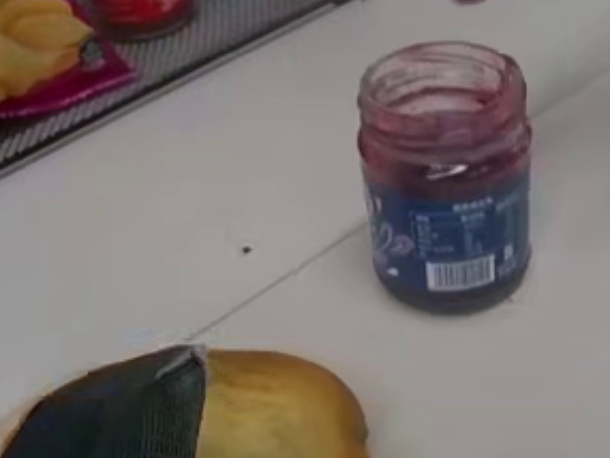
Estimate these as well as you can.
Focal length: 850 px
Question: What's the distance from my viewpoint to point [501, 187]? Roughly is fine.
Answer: It's about 0.26 m away.

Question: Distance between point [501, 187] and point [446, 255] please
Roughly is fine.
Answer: Somewhere around 0.03 m.

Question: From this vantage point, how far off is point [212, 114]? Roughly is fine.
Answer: Looks like 0.43 m.

